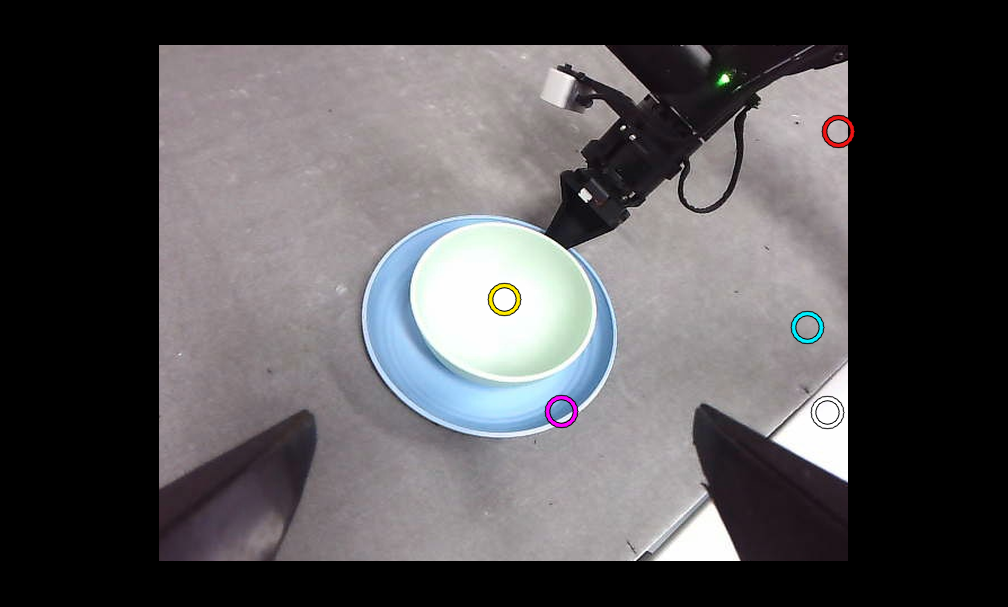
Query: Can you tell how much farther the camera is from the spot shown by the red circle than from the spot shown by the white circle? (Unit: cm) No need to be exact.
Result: The offset in depth of the spot shown by the red circle relative to the spot shown by the white circle is 25 centimeters.
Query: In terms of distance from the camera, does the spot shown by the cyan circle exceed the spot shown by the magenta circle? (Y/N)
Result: Y.
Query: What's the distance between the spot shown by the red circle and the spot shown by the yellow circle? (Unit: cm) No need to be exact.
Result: In the real scene, the spot shown by the red circle and the spot shown by the yellow circle are separated by 57 centimeters, point to point.
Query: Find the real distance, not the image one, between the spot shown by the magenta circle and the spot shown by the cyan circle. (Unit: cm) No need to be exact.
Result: A string stretched from the spot shown by the magenta circle to the spot shown by the cyan circle would measure 27 centimeters.
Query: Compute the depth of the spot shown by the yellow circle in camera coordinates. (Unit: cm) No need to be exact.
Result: From where the picture was taken, the spot shown by the yellow circle is about 42 centimeters away.
